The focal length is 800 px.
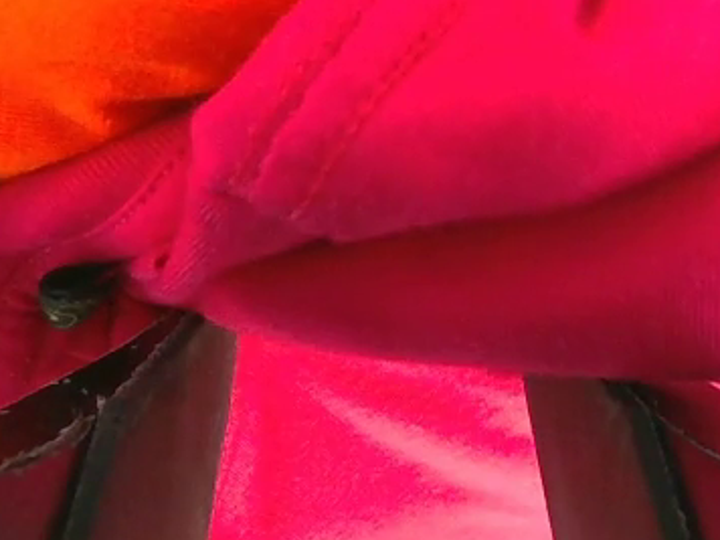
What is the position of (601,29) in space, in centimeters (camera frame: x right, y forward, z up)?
(3.1, 9.9, 3.1)

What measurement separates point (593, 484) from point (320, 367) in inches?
2.74

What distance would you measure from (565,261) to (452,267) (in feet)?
0.049

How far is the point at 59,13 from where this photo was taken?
107mm

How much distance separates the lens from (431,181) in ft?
0.345

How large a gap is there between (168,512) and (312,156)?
5.0 centimetres

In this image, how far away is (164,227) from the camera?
116mm

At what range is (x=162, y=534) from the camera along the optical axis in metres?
0.105

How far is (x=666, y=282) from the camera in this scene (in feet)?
0.319

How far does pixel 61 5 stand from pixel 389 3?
45 mm

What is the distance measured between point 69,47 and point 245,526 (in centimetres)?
11.1

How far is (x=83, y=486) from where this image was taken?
78 mm

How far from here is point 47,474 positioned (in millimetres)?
71

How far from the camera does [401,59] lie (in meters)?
0.103

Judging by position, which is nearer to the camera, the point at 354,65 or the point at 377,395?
the point at 354,65

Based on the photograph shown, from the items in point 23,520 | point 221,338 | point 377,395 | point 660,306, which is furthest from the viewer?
point 377,395

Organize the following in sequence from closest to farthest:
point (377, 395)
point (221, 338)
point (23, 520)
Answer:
1. point (23, 520)
2. point (221, 338)
3. point (377, 395)

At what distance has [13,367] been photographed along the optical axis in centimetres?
13.2

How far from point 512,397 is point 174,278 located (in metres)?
0.077

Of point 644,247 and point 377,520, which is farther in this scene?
point 377,520

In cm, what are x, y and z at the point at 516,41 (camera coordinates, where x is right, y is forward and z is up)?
(2.1, 10.1, 3.0)

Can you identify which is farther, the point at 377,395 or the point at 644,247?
the point at 377,395

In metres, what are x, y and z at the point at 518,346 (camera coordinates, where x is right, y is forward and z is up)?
(0.021, 0.104, -0.010)
